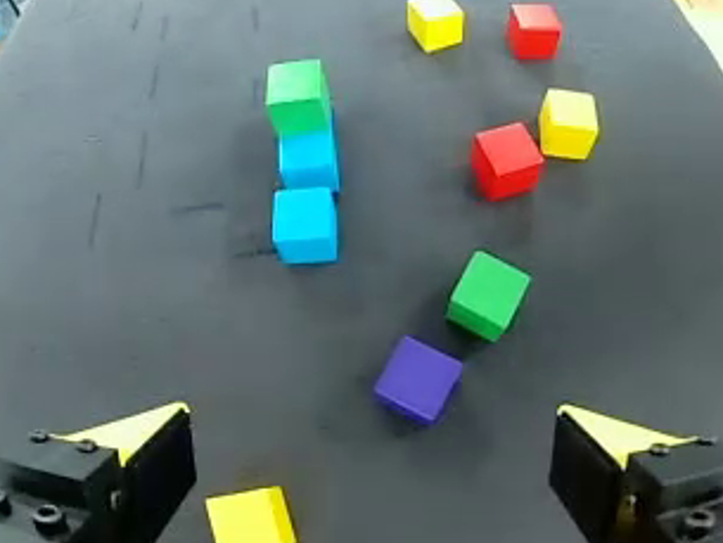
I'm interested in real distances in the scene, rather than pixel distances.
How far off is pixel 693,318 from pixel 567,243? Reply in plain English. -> Estimated: 9.1 cm.
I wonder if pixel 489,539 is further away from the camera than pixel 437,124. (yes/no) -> No
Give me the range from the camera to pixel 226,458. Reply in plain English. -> Around 23.8 cm.
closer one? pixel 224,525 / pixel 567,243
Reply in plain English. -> Pixel 224,525 sits closer.
